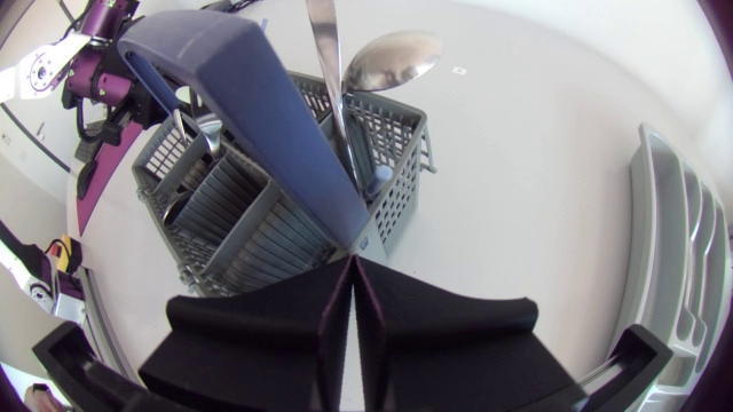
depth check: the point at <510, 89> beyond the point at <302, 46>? Nope.
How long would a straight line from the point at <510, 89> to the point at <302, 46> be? 358 millimetres.
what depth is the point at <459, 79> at 303 millimetres.
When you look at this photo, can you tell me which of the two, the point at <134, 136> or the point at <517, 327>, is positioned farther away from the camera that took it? The point at <134, 136>.
